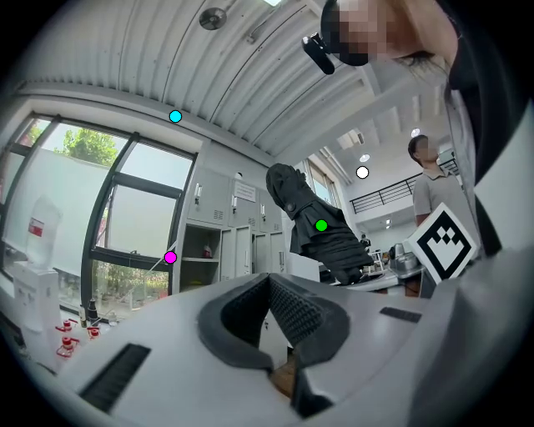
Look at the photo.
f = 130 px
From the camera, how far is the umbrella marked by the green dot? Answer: Approx. 170 mm.
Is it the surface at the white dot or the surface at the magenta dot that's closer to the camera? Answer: The surface at the magenta dot.
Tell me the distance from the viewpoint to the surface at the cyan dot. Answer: Approx. 1105 mm.
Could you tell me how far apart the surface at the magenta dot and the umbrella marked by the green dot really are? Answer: Approx. 1476 mm.
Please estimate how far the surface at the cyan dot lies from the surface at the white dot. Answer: Approx. 7605 mm.
